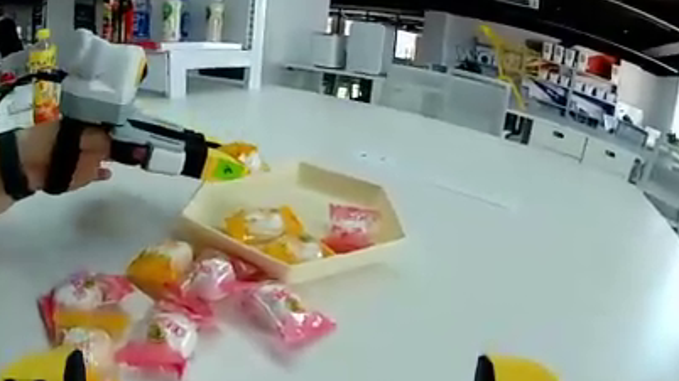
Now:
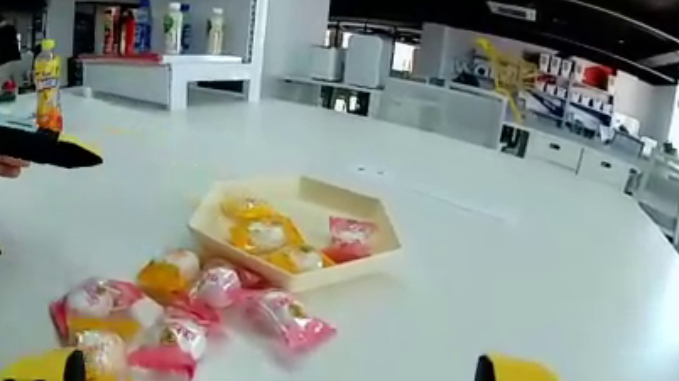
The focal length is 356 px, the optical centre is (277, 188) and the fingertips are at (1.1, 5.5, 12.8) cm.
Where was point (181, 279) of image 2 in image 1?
[173, 270]
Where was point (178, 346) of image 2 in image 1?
[167, 343]
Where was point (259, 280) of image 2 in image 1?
[255, 272]
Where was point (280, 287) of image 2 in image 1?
[277, 279]
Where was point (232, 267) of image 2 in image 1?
[227, 258]
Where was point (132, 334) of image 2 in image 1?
[120, 330]
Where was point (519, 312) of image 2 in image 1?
[522, 303]
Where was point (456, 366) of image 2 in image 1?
[458, 360]
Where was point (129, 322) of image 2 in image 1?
[117, 318]
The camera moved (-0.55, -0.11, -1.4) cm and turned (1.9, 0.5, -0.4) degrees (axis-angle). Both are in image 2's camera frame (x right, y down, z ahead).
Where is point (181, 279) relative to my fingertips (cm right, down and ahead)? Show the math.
Match in image 1: (173, 270)
Lens distortion: small
Without the rotation = (173, 270) rotated by (-1.9, -0.5, 0.4) degrees = (168, 282)
Parallax in x = 168 - 181 = -13 px
Pixels from centre = 168 - 277 = -109 px
Depth = (focal length · move right - pixels from centre · move ahead) / parallax = (356 · (-0.55) - (-109) · (-1.4)) / (-13) = (-195.8 - 152.6) / (-13) = -348.4 / (-13) = 26.8 cm
Right of the camera ≈ -7.6 cm
Down from the camera ≈ 7.2 cm
From the fingertips = (right, down, depth) - fingertips = (-7.6, 7.2, 26.8) - (1.1, 5.5, 12.8) = (-8.7, 1.7, 14.0) cm
If I closed now, would that point be between the fingertips? no
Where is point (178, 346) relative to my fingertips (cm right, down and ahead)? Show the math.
Match in image 1: (167, 343)
Lens distortion: too large to triangulate
Depth ≈ 19.3 cm
Right of the camera ≈ -6.0 cm
Down from the camera ≈ 9.5 cm
From the fingertips = (right, down, depth) - fingertips = (-6.0, 9.5, 19.3) - (1.1, 5.5, 12.8) = (-7.1, 4.0, 6.5) cm
If I closed now, would that point be between the fingertips? no
